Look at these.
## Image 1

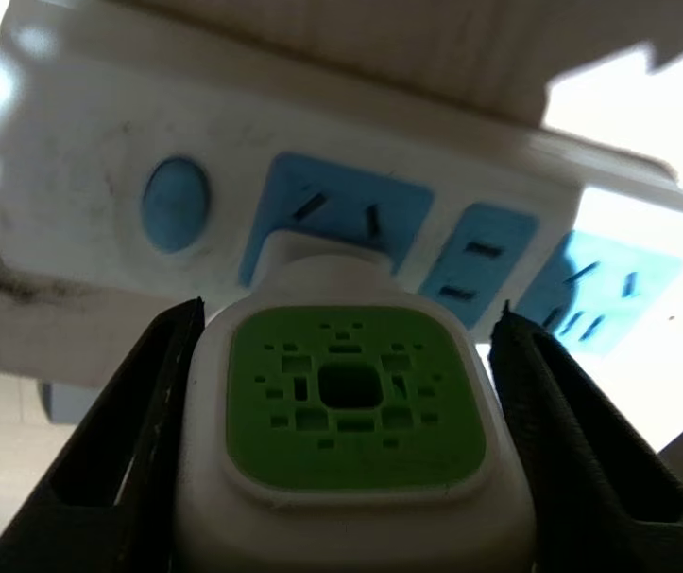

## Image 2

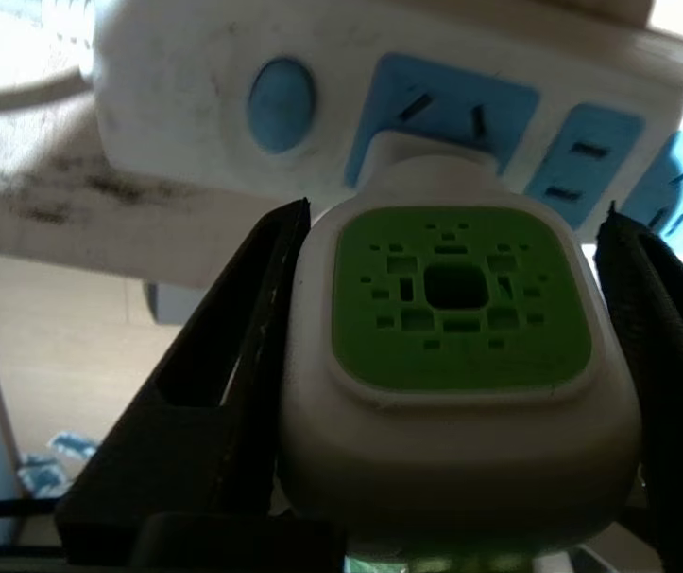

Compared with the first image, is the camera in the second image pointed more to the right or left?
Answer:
Left
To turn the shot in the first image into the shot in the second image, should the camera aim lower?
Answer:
Yes
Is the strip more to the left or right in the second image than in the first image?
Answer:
Right
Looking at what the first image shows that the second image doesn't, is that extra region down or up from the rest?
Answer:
Up
